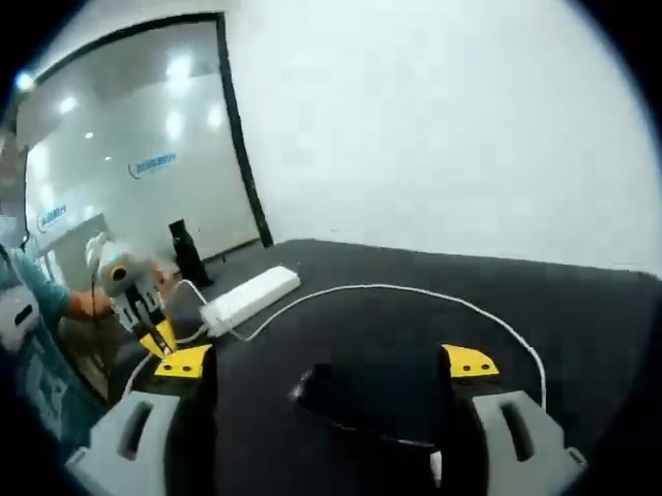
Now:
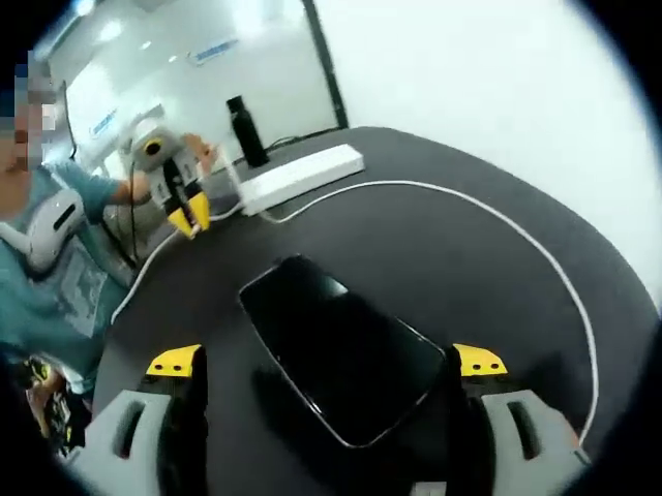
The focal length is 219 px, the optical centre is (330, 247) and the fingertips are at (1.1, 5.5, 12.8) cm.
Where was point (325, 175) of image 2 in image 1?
[273, 294]
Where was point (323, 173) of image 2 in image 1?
[271, 293]
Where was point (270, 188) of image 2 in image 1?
[229, 311]
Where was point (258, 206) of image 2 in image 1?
[223, 327]
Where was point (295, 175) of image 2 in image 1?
[248, 297]
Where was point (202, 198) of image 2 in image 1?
[167, 324]
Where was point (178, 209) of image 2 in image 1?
[147, 334]
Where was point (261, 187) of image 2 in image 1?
[220, 311]
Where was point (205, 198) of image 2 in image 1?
[169, 324]
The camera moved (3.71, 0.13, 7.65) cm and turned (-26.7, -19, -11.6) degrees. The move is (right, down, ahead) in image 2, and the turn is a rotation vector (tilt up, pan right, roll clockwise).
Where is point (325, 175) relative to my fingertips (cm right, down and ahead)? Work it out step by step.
Same point in image 1: (273, 294)
Lens distortion: too large to triangulate
Depth by eye ≈ 31.8 cm
Right of the camera ≈ -0.7 cm
Down from the camera ≈ -10.9 cm
From the fingertips = (right, down, depth) - fingertips = (-0.7, -10.9, 31.8) - (1.1, 5.5, 12.8) = (-1.8, -16.4, 19.0) cm
Between the fingers? no
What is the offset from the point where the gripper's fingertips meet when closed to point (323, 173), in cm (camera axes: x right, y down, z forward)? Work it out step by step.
Same point in image 1: (271, 293)
Lens distortion: too large to triangulate
Depth by eye ≈ 31.5 cm
Right of the camera ≈ -1.0 cm
Down from the camera ≈ -11.2 cm
From the fingertips = (right, down, depth) - fingertips = (-1.0, -11.2, 31.5) - (1.1, 5.5, 12.8) = (-2.1, -16.7, 18.7) cm
Between the fingers? no
